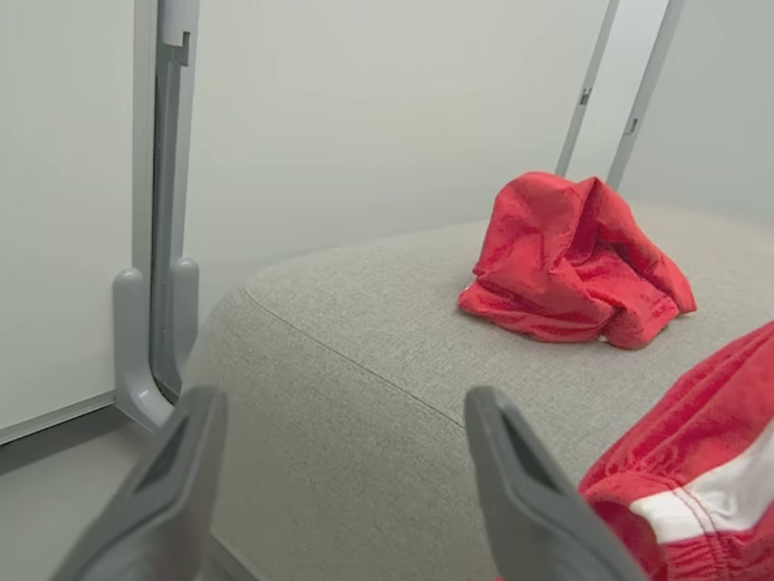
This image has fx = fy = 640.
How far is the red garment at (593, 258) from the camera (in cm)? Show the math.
Physical size ≈ 11.0 cm
Endpoints: (562, 341), (618, 194)
Size in pixels = √((618 - 562)² + (341 - 194)²) = 157 px
Depth = focal length × physical size / size in pixels = 640 × 11.0 / 157 = 44.8 cm
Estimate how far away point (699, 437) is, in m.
0.210
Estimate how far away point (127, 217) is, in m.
0.716
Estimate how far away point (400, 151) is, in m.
1.036
